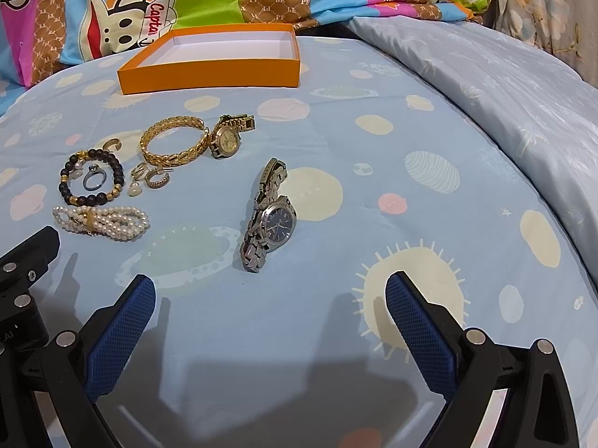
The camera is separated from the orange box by 0.397 meters.
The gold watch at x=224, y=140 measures 0.023 meters across.
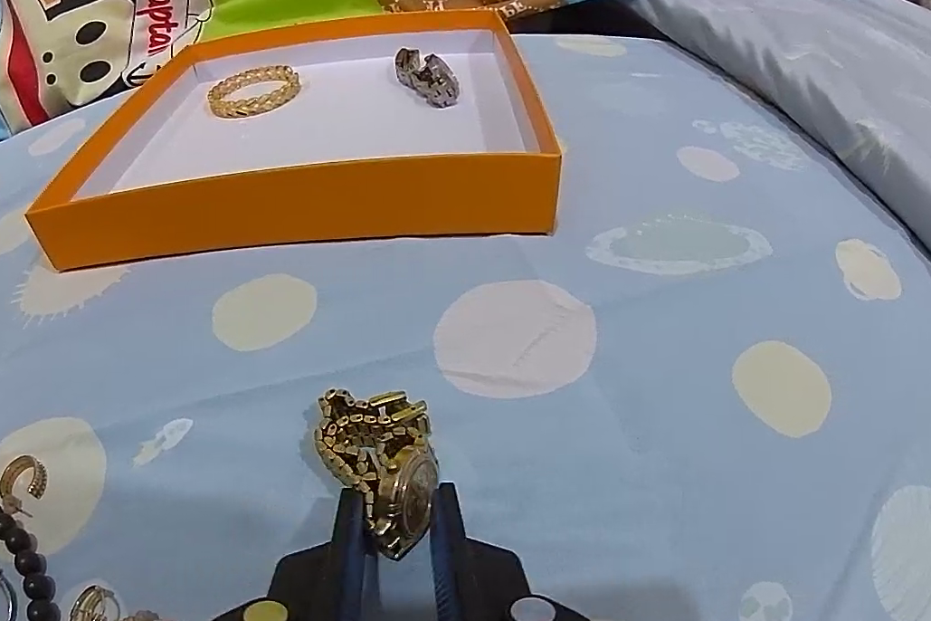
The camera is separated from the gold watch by 0.133 meters.
